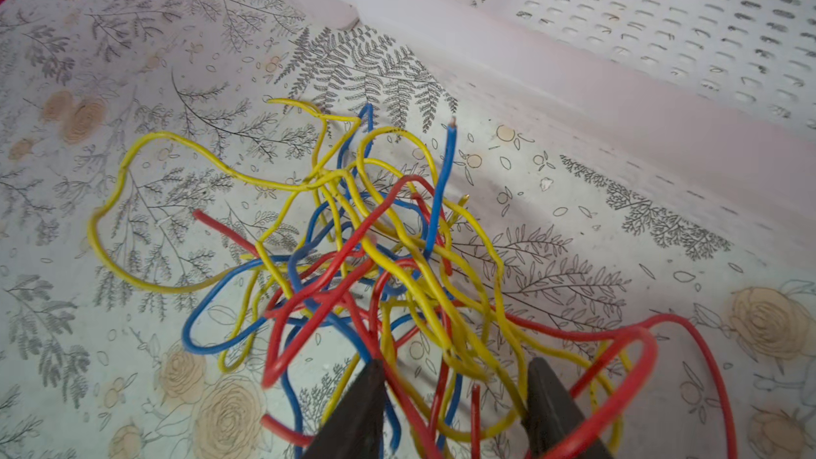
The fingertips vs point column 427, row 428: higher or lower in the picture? In the picture, the fingertips appear higher than point column 427, row 428.
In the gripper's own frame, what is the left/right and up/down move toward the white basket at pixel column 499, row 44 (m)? Translate 0.012 meters to the right and 0.082 meters up.
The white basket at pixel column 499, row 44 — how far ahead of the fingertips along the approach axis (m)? Roughly 0.022 meters ahead of the tips.
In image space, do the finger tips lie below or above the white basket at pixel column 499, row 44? In the image, the finger tips are below the white basket at pixel column 499, row 44.
